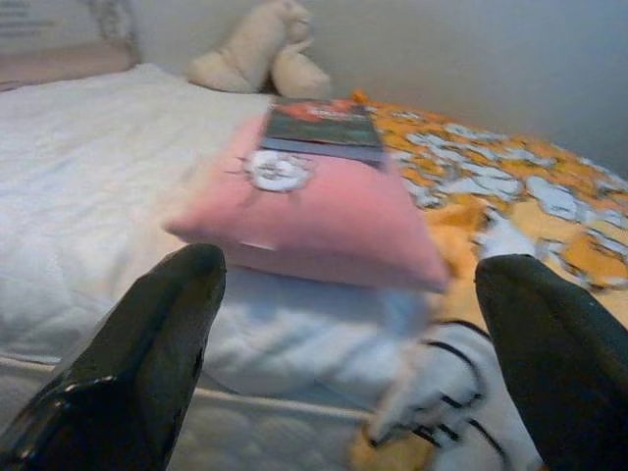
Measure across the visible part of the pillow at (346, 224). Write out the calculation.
True size ≈ 23.5 cm
Opposite edges: (210, 178), (438, 256)
Apparent size = sqrt((438 - 210)^2 + (256 - 178)^2) = 241 px
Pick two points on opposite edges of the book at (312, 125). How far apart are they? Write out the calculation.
True size ≈ 13.8 cm
Opposite edges: (269, 118), (378, 136)
Apparent size = sqrt((378 - 269)^2 + (136 - 118)^2) = 110 px
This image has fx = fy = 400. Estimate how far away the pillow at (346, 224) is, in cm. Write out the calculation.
Depth = focal length * true size / apparent size = 400 * 23.5 / 241 = 39.0 cm
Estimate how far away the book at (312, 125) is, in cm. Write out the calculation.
Depth = focal length * true size / apparent size = 400 * 13.8 / 110 = 50.2 cm
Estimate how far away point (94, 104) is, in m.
0.919
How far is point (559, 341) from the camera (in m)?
0.070
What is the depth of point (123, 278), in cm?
42.2
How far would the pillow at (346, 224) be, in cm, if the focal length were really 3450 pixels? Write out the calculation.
Depth = focal length * true size / apparent size = 3450 * 23.5 / 241 = 336.4 cm
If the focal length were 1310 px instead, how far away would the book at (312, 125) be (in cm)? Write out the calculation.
Depth = focal length * true size / apparent size = 1310 * 13.8 / 110 = 164.3 cm
